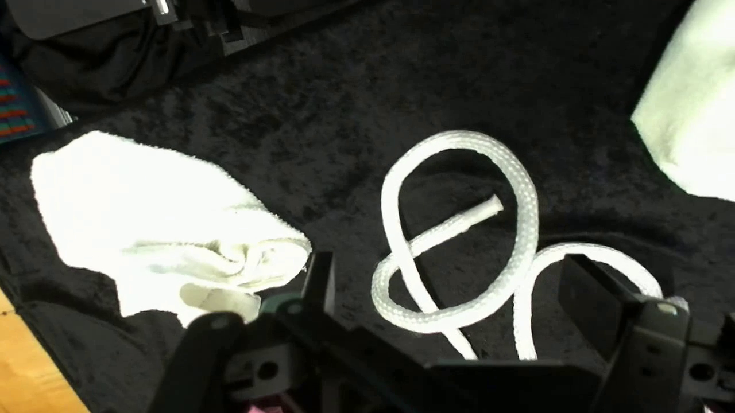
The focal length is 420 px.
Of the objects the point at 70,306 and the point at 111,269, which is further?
the point at 70,306

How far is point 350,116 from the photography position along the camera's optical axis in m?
0.334

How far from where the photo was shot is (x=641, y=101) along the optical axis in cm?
28.2

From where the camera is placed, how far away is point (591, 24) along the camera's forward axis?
0.944 feet

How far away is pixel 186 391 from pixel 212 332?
0.019 metres

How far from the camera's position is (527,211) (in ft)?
0.933

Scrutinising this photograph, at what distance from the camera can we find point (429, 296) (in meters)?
0.360

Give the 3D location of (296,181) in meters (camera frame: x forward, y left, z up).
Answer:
(0.360, 0.062, 0.024)

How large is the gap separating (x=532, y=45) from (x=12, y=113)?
141.3 centimetres

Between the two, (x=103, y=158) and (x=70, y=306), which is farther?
(x=70, y=306)

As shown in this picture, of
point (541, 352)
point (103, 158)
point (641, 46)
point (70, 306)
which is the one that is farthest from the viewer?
point (70, 306)

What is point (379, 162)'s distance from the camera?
0.344 m

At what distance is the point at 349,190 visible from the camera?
0.356 metres

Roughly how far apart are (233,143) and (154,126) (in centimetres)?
7.1

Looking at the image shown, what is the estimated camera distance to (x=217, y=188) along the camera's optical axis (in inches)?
13.93

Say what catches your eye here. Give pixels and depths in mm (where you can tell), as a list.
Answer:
- crumpled white cloth (143, 212): 364 mm
- white rope (527, 201)

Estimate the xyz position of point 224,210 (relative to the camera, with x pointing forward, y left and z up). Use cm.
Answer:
(35.2, 12.1, -0.1)

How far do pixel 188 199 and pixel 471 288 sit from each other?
0.256m
